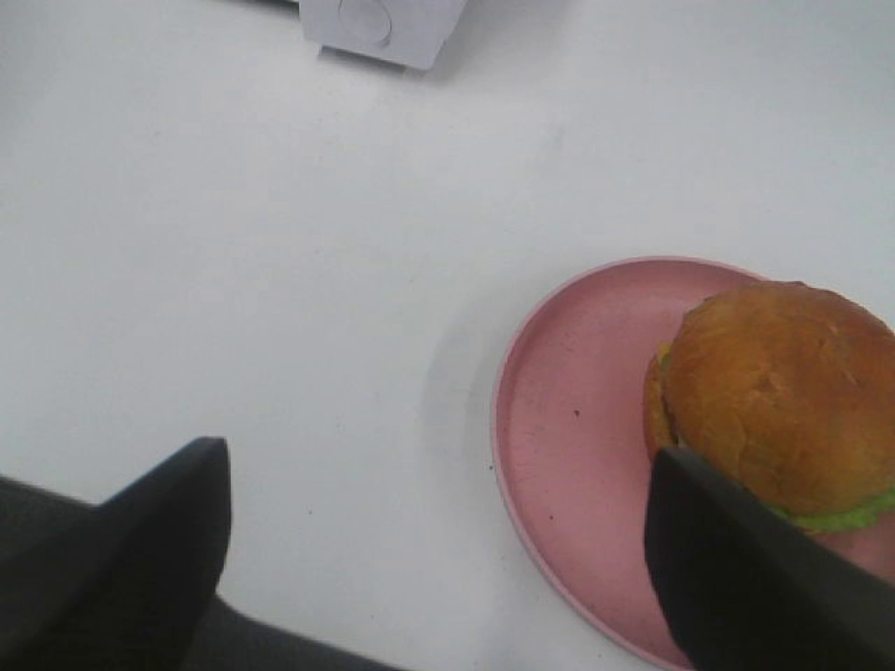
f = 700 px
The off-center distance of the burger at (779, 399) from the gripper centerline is 13 cm right.
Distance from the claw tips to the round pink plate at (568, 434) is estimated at 24 cm.
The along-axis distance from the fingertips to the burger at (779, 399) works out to 13 cm.
